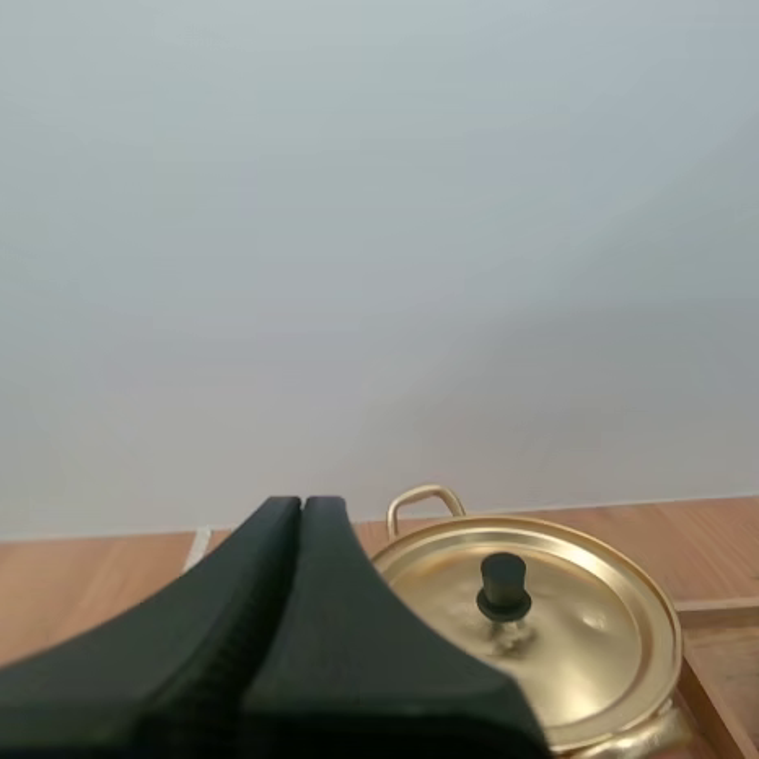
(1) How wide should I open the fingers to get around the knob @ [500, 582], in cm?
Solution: 2.1
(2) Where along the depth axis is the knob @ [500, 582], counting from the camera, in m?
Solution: 0.312
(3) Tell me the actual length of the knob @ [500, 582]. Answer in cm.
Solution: 3.4
